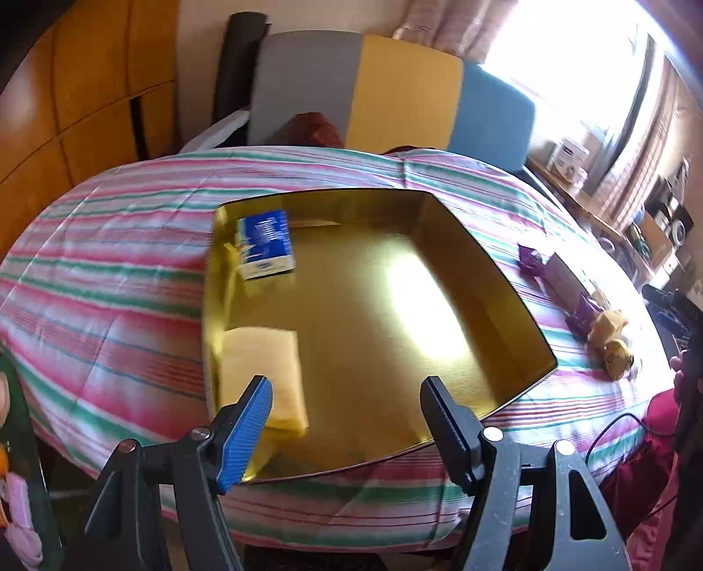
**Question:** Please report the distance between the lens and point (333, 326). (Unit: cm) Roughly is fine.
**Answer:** 25 cm.

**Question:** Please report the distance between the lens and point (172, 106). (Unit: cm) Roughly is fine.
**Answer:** 82 cm.

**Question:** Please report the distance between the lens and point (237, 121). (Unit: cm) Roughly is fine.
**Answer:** 70 cm.

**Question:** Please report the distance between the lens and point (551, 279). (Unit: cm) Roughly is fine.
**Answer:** 36 cm.

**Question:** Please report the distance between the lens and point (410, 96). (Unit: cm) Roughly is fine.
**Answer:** 72 cm.

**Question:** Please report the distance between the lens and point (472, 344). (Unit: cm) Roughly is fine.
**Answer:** 25 cm.

